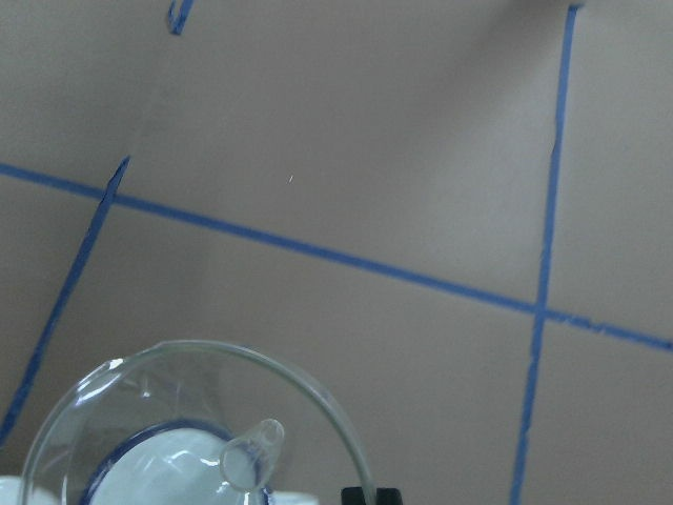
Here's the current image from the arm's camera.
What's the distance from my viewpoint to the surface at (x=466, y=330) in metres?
0.418 metres.
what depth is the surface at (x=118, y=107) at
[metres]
0.443 metres.
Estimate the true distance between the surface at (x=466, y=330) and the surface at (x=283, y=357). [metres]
0.157 metres.
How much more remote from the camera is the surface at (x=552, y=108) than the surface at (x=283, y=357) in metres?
0.086 metres.
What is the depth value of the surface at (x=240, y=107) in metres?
0.454 metres.
